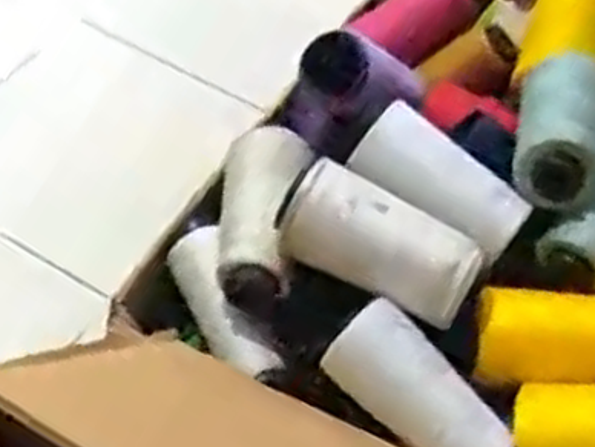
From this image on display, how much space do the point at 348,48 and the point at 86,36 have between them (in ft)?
3.673

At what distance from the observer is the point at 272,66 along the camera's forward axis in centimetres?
166.7

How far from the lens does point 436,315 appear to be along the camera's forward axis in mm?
600

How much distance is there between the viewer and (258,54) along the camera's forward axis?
5.508 feet

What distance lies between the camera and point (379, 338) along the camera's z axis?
59.3 centimetres

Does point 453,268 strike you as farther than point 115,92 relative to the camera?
No

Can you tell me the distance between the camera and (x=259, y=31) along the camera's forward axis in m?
1.687

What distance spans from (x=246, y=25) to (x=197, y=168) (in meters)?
0.254

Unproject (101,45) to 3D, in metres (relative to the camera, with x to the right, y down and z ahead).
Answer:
(-0.304, -0.277, 1.726)

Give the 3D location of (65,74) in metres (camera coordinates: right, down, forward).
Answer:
(-0.344, -0.220, 1.643)

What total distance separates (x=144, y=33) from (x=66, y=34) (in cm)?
13.7

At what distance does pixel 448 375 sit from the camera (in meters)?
0.588

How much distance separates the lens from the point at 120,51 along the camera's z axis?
5.652 ft

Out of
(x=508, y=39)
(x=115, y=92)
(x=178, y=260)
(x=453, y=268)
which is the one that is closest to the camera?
(x=453, y=268)

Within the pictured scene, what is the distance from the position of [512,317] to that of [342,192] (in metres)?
0.121

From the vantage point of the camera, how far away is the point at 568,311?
0.632 meters

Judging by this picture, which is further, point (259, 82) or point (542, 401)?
point (259, 82)

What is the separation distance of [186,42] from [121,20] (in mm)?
123

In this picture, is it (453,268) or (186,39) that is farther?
(186,39)

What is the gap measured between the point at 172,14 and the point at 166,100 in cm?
17.2

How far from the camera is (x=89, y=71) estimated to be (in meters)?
1.672

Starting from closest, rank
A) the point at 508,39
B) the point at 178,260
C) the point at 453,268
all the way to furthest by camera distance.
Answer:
the point at 453,268
the point at 178,260
the point at 508,39

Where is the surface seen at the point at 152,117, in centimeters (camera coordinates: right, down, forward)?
(-21.4, -15.6, 163.7)
